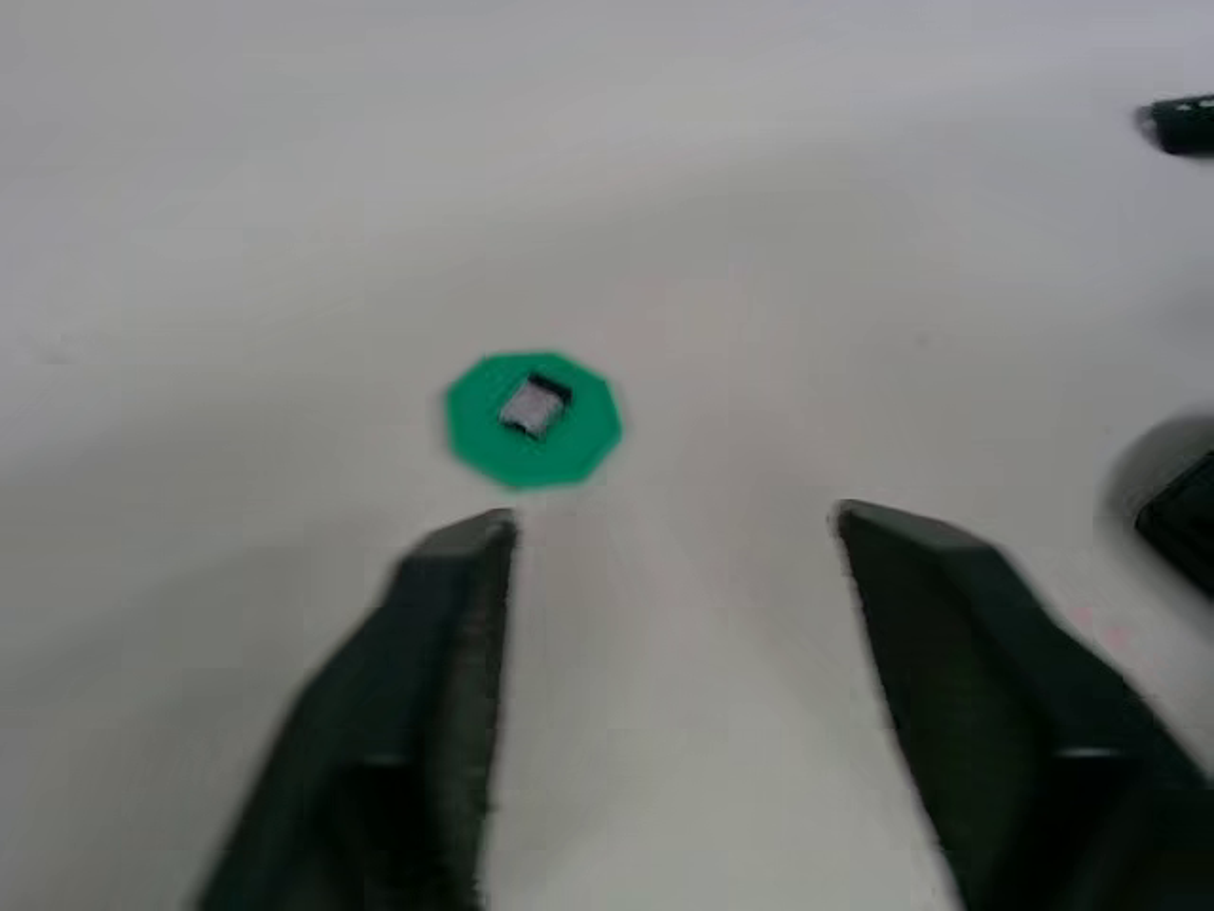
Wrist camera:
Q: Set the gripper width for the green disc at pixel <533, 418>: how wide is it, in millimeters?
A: 47mm
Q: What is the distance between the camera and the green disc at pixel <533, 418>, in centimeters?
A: 20.1cm
